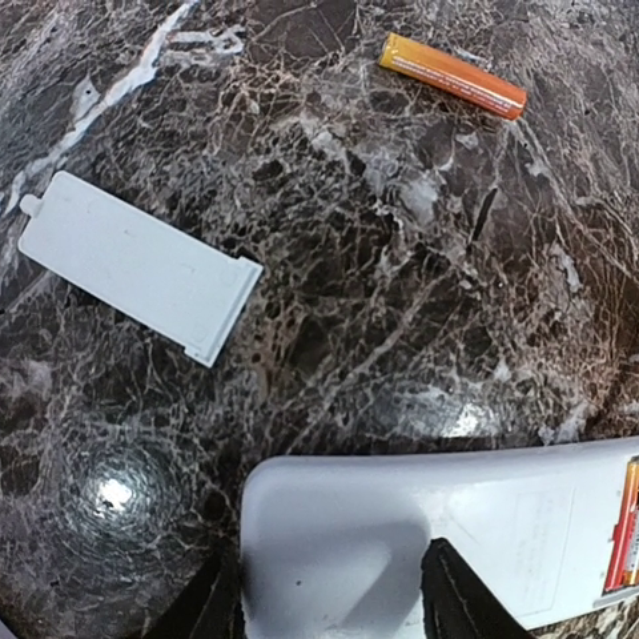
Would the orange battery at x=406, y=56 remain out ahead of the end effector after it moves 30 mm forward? Yes.
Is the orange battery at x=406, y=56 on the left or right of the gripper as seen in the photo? Right.
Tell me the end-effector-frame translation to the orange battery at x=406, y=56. Right by 20 mm, up by 108 mm, forward by 64 mm.
